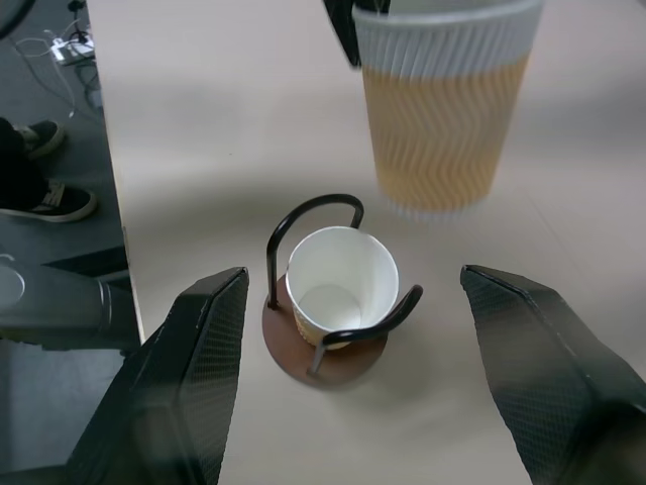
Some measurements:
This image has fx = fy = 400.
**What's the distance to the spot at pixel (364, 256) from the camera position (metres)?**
Around 0.276 metres.

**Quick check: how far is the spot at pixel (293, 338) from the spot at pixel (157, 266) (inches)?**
Around 5.2 inches.

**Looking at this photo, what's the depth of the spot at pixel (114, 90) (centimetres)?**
Around 42.3 centimetres.

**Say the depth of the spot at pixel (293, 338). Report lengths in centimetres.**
Around 31.6 centimetres.

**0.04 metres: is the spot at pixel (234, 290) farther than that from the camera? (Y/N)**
Y.

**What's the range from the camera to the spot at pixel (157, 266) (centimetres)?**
Around 33.9 centimetres.

